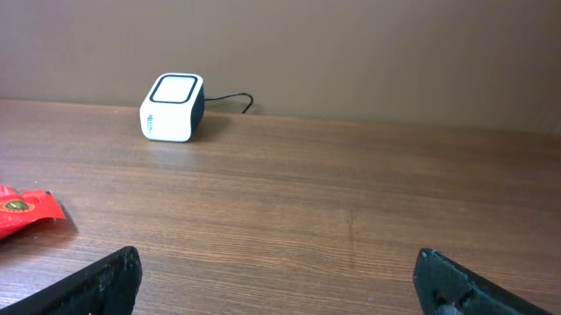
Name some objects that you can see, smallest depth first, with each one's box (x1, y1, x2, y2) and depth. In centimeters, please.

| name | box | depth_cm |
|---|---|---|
| red plastic packet | [0, 185, 65, 239] | 29.3 |
| white cube speaker | [139, 73, 204, 142] | 47.4 |

